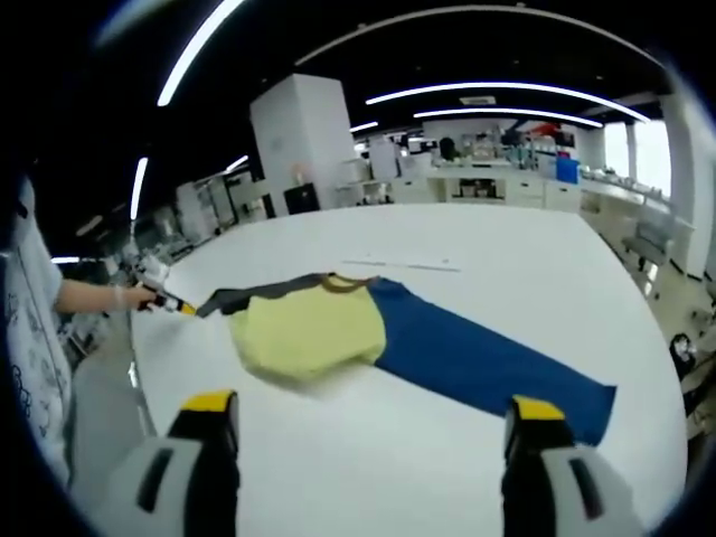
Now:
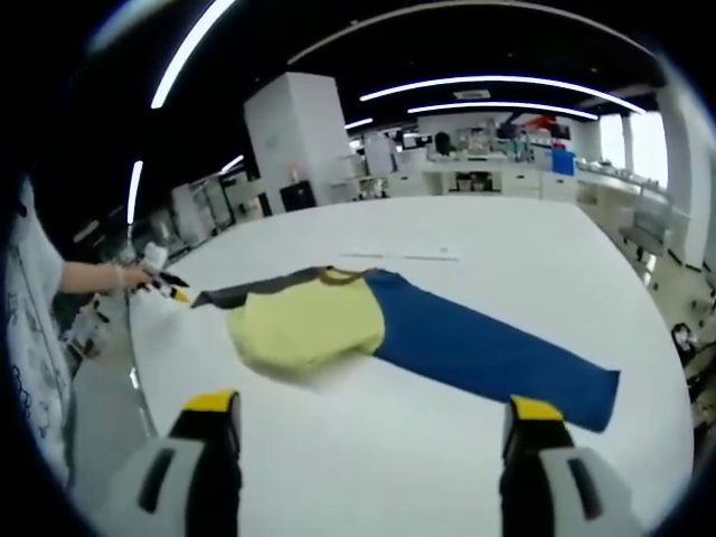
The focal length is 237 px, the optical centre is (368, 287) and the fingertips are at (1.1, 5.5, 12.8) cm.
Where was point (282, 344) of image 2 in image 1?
[284, 351]
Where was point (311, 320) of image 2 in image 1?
[313, 328]
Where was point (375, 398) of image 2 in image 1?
[375, 409]
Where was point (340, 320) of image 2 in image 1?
[342, 329]
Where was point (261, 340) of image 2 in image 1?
[263, 347]
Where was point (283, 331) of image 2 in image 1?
[285, 338]
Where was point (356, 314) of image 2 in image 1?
[357, 324]
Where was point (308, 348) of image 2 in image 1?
[310, 357]
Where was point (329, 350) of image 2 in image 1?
[331, 360]
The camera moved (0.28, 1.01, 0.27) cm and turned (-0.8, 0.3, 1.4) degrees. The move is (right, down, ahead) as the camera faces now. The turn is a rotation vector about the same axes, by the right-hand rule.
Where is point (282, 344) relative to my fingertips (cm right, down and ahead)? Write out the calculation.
Same point in image 1: (284, 351)
Lens distortion: small
With the camera's turn undone = (284, 351) rotated by (0.8, -0.3, -1.4) degrees = (284, 350)
Parallax in y = 350 - 344 = 6 px, too small to triangulate
Depth ≈ 29.6 cm
Right of the camera ≈ -11.5 cm
Down from the camera ≈ 7.5 cm
Offset = (right, down, depth) - fingertips = (-11.5, 7.5, 29.6) - (1.1, 5.5, 12.8) = (-12.6, 2.0, 16.8) cm
If I closed now, would that point be between the fingertips? no
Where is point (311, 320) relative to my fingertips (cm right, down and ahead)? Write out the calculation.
Same point in image 1: (313, 328)
Lens distortion: small
With the camera's turn undone = (313, 328) rotated by (0.8, -0.3, -1.4) degrees = (313, 326)
Parallax in y = 326 - 320 = 6 px, too small to triangulate
Depth ≈ 35.3 cm
Right of the camera ≈ -8.7 cm
Down from the camera ≈ 5.0 cm
Offset = (right, down, depth) - fingertips = (-8.7, 5.0, 35.3) - (1.1, 5.5, 12.8) = (-9.8, -0.5, 22.5) cm
If I closed now, would that point be between the fingertips? no
